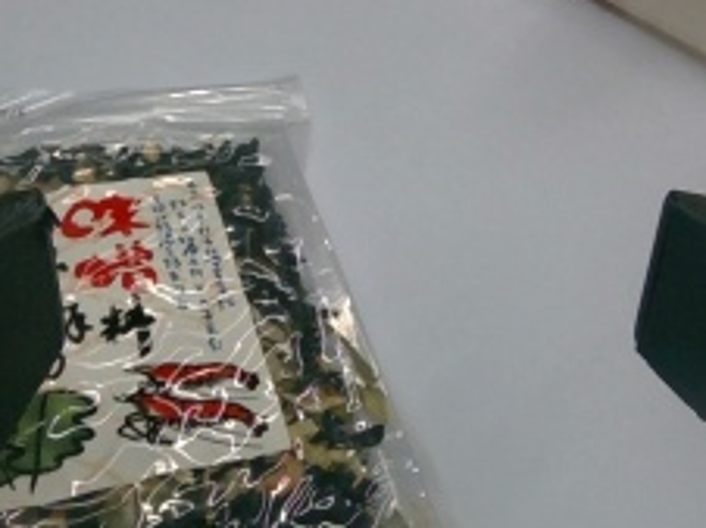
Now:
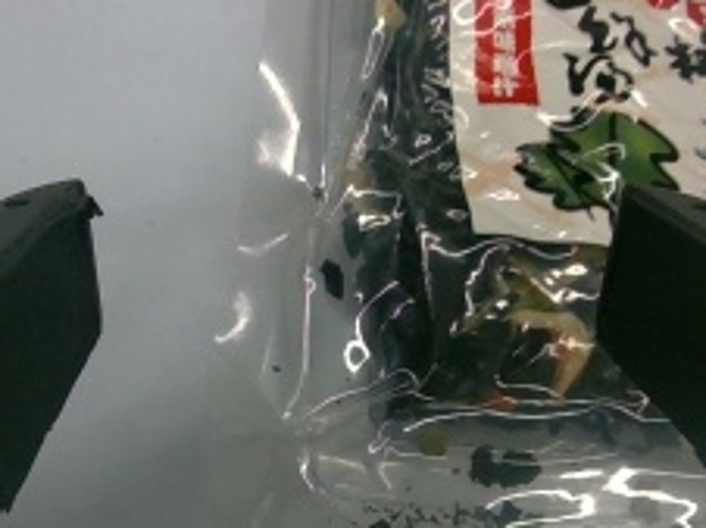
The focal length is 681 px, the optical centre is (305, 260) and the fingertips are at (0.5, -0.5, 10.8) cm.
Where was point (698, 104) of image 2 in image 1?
[120, 358]
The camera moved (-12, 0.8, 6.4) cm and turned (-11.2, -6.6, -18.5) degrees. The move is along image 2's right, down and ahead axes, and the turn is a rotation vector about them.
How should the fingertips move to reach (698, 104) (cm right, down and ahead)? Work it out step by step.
Same point in image 1: (120, 358)
Lens distortion: small
With the camera's turn undone = (120, 358) rotated by (11.2, 6.6, 18.5) degrees = (201, 176)
Parallax in x = 201 − 698 = -497 px
Pixels from centre = 201 − 305 = -104 px
Depth = (focal length × move right − pixels from centre × move ahead) ÷ parallax = (681 × (-12) − (-104) × 6.4) ÷ (-497) = (-8172 − (-665.6)) ÷ (-497) = -7506.4 ÷ (-497) = 15.1 cm
Right of the camera = (x − centre x) × depth ÷ focal length = (698 − 305) × 15.1 ÷ 681 = 8.7 cm
Down from the camera = (y − centre y) × depth ÷ focal length = (104 − 260) × 15.1 ÷ 681 = -3.5 cm
Offset = (right, down, depth) − fingertips = (8.7, -3.5, 15.1) − (0.5, -0.5, 10.8) = (8.2, -3.0, 4.3) cm
Between the fingers? no
